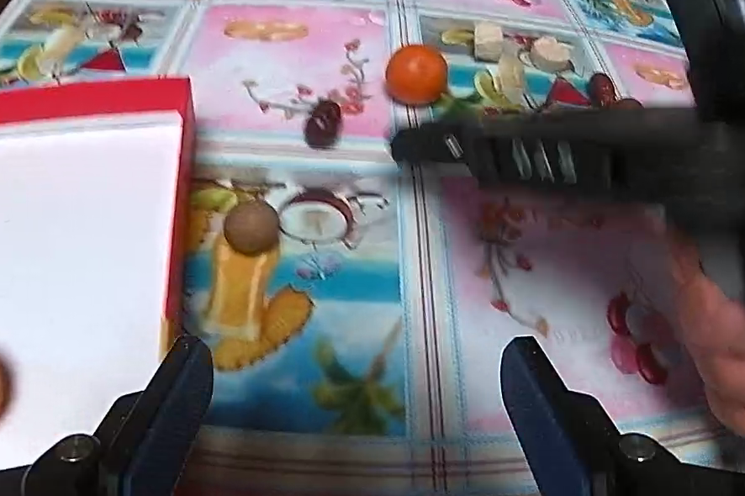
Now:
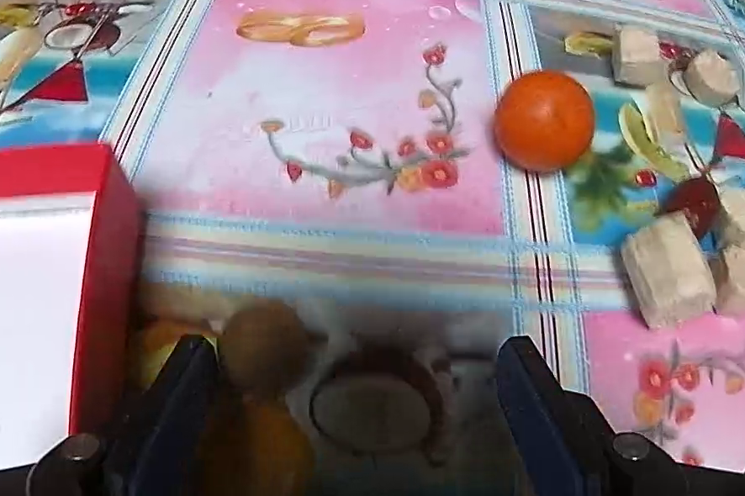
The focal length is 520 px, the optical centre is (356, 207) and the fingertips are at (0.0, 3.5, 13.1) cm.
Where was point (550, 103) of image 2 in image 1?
[416, 61]
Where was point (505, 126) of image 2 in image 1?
[390, 78]
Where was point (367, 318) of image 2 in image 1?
[308, 176]
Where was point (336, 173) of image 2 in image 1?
[290, 107]
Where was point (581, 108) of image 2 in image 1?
[437, 65]
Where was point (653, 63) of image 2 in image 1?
[497, 43]
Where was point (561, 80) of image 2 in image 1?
[423, 49]
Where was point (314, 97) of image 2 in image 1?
[276, 68]
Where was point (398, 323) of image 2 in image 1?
[326, 178]
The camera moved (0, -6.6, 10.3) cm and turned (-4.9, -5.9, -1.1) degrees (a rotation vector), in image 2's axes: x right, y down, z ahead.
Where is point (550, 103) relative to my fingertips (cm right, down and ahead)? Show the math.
Match in image 1: (416, 61)
Lens distortion: small
Corrected for the turn = (416, 61) rotated by (4.9, 5.9, 1.1) degrees = (477, 10)
Shift in y = 10 - 103 = -93 px
Pixels from centre = 10 - 207 = -197 px
Depth = (focal length * move down - pixels from centre * move ahead) / shift = (520 * (-6.6) - (-197) * 10.3) / (-93) = (-3432 - (-2029.1)) / (-93) = -1402.9 / (-93) = 15.1 cm
Right of the camera ~ 6.0 cm
Down from the camera ~ -3.2 cm
From the fingertips = (right, down, depth) - fingertips = (6.0, -3.2, 15.1) - (0.0, 3.5, 13.1) = (6.0, -6.7, 2.0) cm
Would closing now pinch that exact spot? no
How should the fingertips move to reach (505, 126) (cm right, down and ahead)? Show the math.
Match in image 1: (390, 78)
Lens distortion: small
Corrected for the turn = (390, 78) rotated by (4.9, 5.9, 1.1) degrees = (449, 29)
Shift in y = 29 - 126 = -97 px
Pixels from centre = 29 - 207 = -178 px
Depth = (focal length * move down - pixels from centre * move ahead) / shift = (520 * (-6.6) - (-178) * 10.3) / (-97) = (-3432 - (-1833.4)) / (-97) = -1598.6 / (-97) = 16.5 cm
Right of the camera ~ 4.9 cm
Down from the camera ~ -2.7 cm
From the fingertips = (right, down, depth) - fingertips = (4.9, -2.7, 16.5) - (0.0, 3.5, 13.1) = (4.9, -6.2, 3.4) cm
Would closing now pinch that exact spot? no
